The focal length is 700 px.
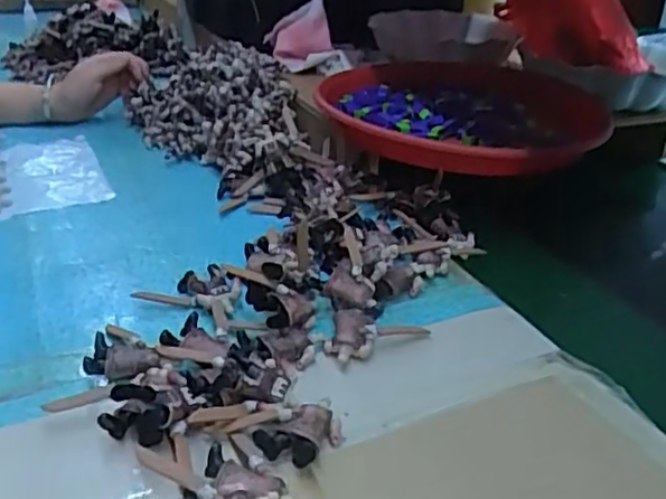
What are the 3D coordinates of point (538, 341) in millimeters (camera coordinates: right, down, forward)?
(148, 66, 500)

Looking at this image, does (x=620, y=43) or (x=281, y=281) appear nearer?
(x=281, y=281)

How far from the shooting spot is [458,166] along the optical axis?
0.603 m

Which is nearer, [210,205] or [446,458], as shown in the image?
[446,458]

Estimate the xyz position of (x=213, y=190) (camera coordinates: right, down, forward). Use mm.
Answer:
(-123, -60, 721)

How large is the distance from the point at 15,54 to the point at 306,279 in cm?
90.6

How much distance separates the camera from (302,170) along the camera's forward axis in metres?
0.686

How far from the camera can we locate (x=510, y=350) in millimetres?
493

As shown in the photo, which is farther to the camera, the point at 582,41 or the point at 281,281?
the point at 582,41

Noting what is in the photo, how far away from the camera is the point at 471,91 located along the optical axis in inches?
29.63

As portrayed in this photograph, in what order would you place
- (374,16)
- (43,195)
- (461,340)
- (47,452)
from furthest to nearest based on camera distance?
(374,16) → (43,195) → (461,340) → (47,452)

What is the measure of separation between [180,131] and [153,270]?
277 millimetres

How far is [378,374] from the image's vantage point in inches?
18.73

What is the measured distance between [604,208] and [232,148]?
1.311 ft

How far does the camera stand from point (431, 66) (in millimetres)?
771

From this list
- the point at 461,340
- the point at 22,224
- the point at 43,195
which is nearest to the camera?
the point at 461,340

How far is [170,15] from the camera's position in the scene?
131.6cm

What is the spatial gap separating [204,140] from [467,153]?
0.316 meters

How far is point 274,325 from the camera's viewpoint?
0.491 meters

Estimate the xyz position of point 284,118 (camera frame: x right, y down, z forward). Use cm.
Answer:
(-5.2, -14.1, 74.9)

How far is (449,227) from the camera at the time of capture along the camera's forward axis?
0.633 meters

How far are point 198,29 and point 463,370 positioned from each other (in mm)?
927

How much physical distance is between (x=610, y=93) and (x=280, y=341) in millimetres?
472
